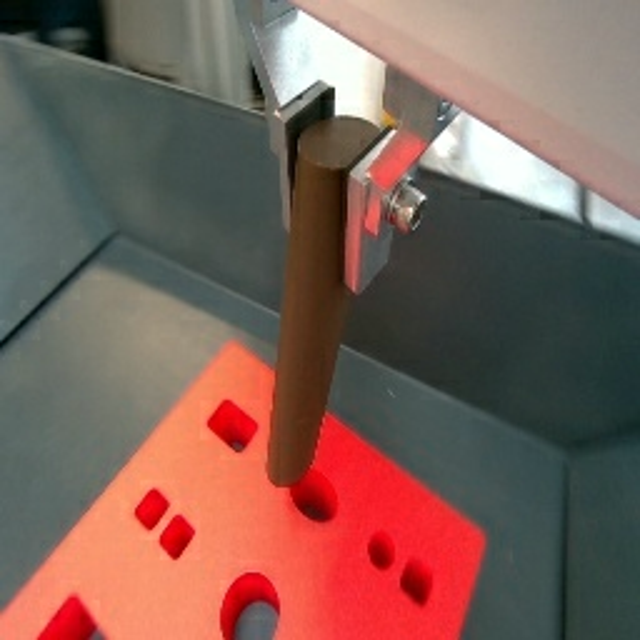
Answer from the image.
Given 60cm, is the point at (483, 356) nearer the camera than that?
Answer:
yep
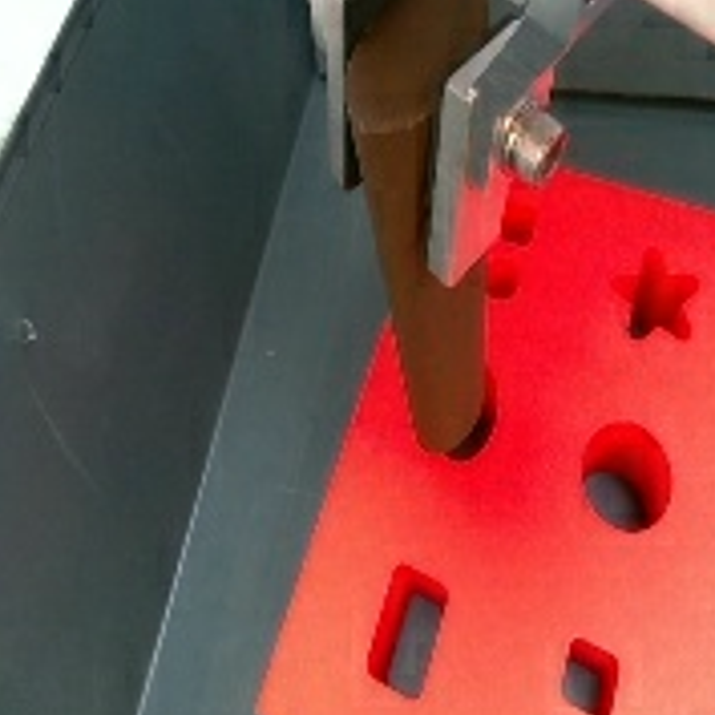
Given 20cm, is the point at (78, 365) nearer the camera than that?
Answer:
nope
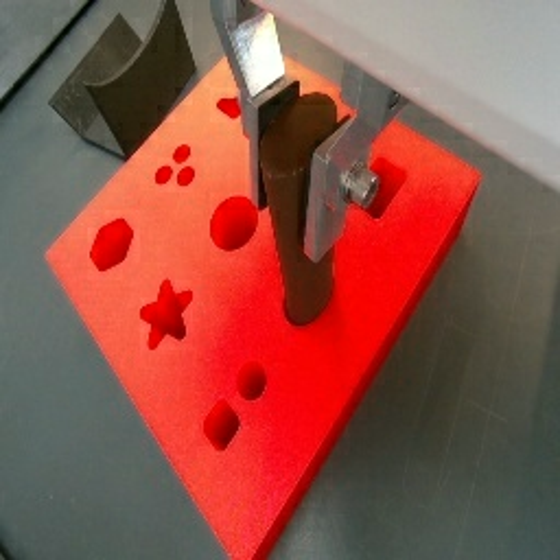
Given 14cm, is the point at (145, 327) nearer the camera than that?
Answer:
nope
